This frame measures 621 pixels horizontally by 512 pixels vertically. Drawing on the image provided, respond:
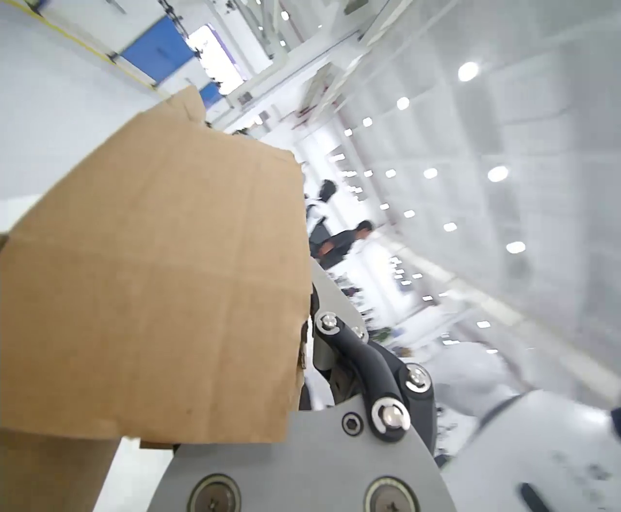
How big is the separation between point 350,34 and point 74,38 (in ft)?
19.641

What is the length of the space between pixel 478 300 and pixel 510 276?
1.198 metres

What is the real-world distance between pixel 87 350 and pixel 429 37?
7.152m

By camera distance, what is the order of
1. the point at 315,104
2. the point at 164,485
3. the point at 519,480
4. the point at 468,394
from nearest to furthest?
the point at 164,485, the point at 519,480, the point at 468,394, the point at 315,104

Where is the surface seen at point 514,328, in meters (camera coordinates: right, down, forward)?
(5.677, 1.767, 5.912)

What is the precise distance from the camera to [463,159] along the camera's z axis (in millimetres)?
5464

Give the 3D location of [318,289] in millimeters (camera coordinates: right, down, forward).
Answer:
(7, 12, 105)

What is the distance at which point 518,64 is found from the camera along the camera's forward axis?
3.523m

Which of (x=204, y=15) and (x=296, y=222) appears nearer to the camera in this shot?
(x=296, y=222)

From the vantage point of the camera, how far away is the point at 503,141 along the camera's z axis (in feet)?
14.756

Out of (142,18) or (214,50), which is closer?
(142,18)

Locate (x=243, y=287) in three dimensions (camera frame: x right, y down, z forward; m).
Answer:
(-0.017, 0.007, 0.068)

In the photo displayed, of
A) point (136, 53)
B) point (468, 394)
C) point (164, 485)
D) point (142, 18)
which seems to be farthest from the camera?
point (136, 53)

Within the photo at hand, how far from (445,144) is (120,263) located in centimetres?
733.0

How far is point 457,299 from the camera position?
7.276 meters

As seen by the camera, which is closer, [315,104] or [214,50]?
[214,50]

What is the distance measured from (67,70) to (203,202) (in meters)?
3.307

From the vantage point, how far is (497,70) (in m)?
3.876

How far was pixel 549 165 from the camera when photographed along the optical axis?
3978 millimetres

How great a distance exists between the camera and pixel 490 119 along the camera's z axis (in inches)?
176.56

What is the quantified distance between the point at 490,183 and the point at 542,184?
1.041 m

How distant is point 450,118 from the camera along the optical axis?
5.190 meters

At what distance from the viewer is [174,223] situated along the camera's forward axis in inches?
3.01
